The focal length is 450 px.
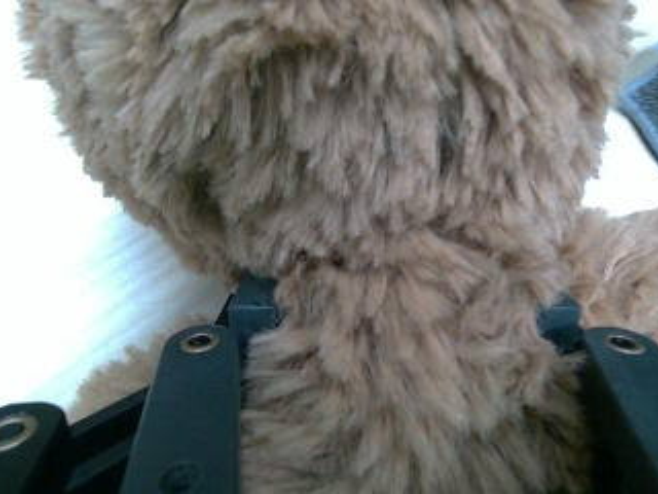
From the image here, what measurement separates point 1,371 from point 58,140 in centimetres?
8.6

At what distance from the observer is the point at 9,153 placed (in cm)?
17.0

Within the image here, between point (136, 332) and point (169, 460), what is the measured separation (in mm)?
115

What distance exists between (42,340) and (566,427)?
0.513 feet

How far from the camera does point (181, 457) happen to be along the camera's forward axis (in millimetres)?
53

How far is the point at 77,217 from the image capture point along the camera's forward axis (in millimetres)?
167

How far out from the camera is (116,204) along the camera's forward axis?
17.2cm

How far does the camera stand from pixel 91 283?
160 mm

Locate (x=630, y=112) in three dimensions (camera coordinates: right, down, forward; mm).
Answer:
(174, -78, 249)

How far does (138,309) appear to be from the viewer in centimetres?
16.0

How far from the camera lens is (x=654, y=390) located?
2.39 inches

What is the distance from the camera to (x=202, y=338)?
0.251 feet

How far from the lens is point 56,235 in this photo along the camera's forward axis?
0.16 meters

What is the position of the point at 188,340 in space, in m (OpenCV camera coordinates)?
(-0.023, 0.016, 0.075)

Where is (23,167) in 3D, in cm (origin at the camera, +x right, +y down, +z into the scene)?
(-11.3, -2.9, 16.9)

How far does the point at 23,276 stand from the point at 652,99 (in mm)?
317
